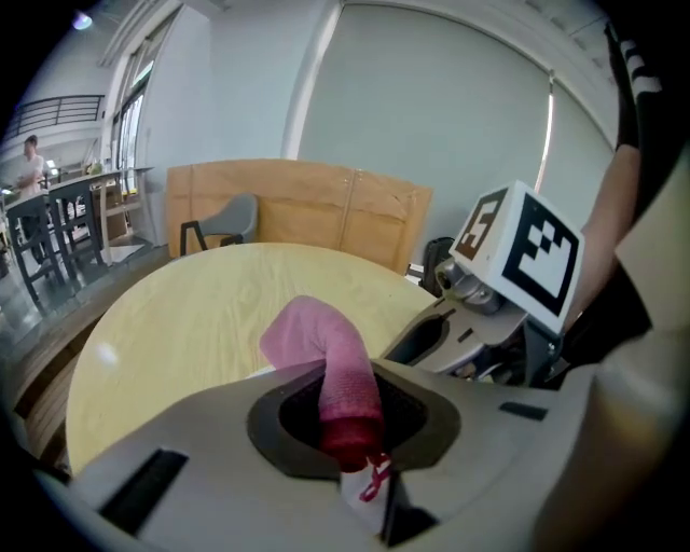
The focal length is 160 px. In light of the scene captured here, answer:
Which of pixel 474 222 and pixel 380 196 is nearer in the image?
pixel 474 222

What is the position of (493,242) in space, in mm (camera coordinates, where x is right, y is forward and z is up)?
(79, 69, 18)

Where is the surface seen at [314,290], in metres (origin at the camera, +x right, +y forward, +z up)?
(-0.058, 0.281, -0.026)

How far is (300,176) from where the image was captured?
779mm

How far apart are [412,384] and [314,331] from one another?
0.079m

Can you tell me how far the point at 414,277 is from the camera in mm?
1236

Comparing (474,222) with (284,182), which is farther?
(284,182)

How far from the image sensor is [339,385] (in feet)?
0.229

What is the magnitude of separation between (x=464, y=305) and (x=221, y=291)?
306 millimetres

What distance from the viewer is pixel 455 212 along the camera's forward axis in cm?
95.8

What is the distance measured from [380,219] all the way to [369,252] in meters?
0.196

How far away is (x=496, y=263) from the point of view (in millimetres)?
62

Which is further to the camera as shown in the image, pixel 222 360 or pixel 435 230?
pixel 435 230

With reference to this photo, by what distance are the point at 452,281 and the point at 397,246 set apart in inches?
31.43

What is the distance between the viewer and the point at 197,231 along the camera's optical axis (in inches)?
32.16

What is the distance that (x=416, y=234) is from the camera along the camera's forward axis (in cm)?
82.8

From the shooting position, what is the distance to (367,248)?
0.904 m

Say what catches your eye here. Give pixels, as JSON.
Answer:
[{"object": "pink cloth", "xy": [325, 350]}]
